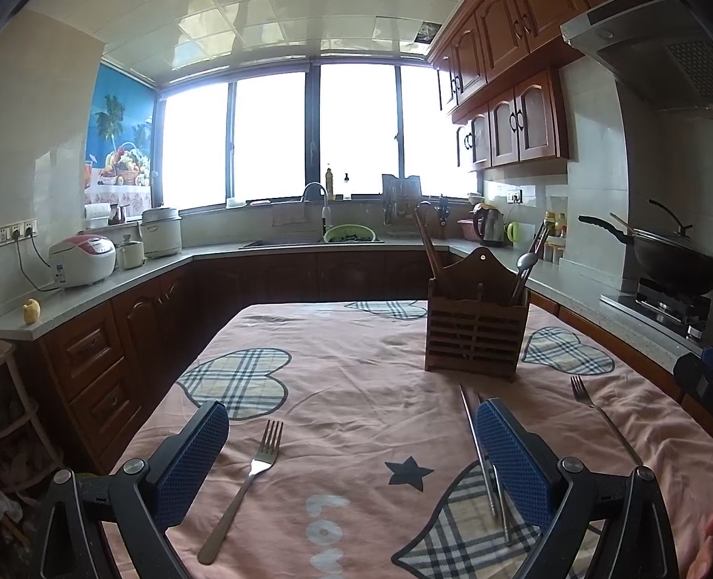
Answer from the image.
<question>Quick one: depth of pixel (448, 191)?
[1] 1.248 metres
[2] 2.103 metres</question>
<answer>[2] 2.103 metres</answer>
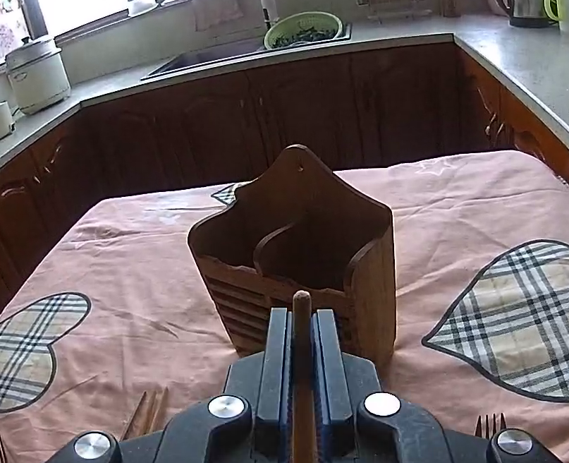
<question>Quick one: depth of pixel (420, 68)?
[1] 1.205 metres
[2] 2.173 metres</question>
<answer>[1] 1.205 metres</answer>
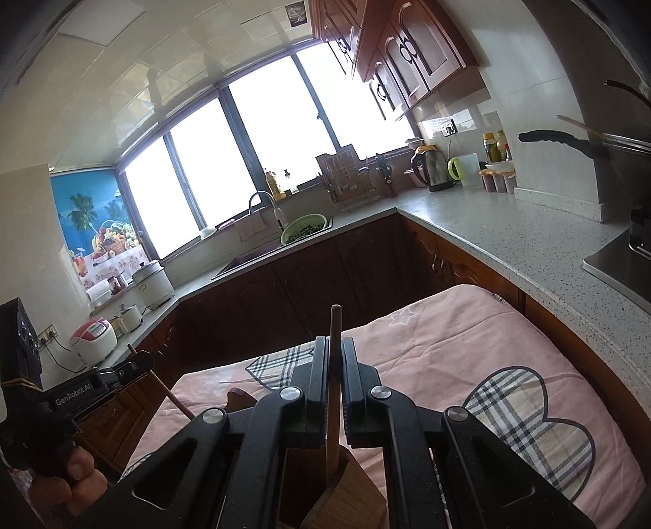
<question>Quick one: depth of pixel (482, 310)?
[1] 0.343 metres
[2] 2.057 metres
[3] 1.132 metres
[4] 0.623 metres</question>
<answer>[1] 0.343 metres</answer>
